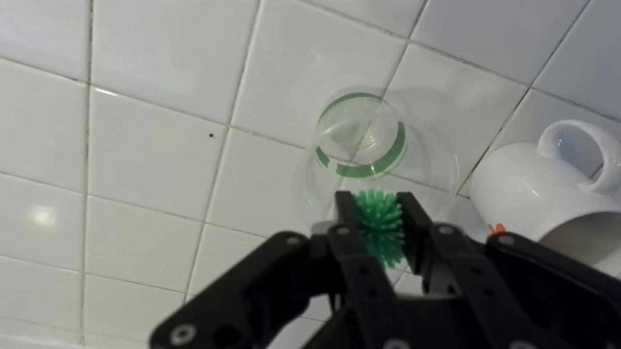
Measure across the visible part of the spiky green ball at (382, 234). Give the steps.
Actual size ≈ 3.5 cm
Edge pixels: (375, 190), (387, 266)
Size in the image = √((387 − 375)² + (266 − 190)²) = 77 px
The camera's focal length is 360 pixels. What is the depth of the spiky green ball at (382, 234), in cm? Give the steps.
Distance = focal length × actual size ÷ size in the image = 360 × 3.5 ÷ 77 = 16.4 cm
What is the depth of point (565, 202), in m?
0.243
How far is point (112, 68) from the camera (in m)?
0.274
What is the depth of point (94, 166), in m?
0.320
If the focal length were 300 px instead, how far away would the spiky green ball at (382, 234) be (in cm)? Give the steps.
Distance = focal length × actual size ÷ size in the image = 300 × 3.5 ÷ 77 = 13.6 cm
